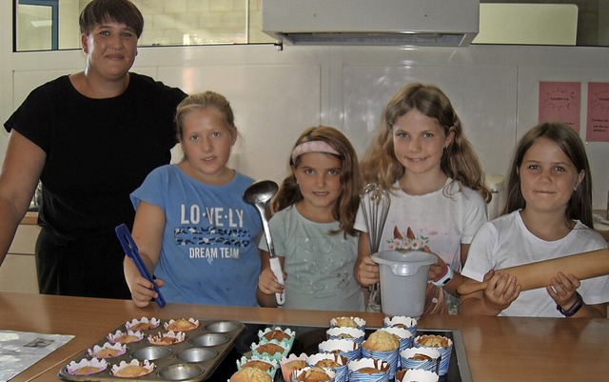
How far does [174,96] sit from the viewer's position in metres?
1.86

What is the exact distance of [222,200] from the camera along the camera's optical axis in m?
1.49

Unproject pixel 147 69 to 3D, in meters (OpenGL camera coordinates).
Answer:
(-0.75, 0.58, -2.95)

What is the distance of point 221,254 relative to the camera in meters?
1.41

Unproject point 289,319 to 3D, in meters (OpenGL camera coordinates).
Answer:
(-0.03, -0.24, -1.13)

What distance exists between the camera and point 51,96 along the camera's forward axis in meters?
1.70

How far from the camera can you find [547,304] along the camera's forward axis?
1.37m

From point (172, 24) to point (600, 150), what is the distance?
2.07 m

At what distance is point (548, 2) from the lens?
2744mm

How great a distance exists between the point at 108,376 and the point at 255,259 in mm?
656

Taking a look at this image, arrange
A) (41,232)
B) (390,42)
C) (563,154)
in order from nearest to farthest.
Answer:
(563,154) < (41,232) < (390,42)

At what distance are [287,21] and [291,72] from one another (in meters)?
0.71

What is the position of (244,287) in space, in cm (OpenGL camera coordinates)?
(-14, -22, -144)

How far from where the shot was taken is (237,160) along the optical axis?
2.88 metres

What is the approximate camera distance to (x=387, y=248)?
154cm

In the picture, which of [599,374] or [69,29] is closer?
[599,374]

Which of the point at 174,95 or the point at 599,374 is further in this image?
the point at 174,95

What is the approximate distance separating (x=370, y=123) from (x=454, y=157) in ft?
3.94

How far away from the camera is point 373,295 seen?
1537mm

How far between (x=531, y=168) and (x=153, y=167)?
1025 mm

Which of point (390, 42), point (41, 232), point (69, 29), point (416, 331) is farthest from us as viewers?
point (69, 29)

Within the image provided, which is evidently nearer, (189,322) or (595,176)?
(189,322)

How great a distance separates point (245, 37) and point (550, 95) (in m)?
1.41
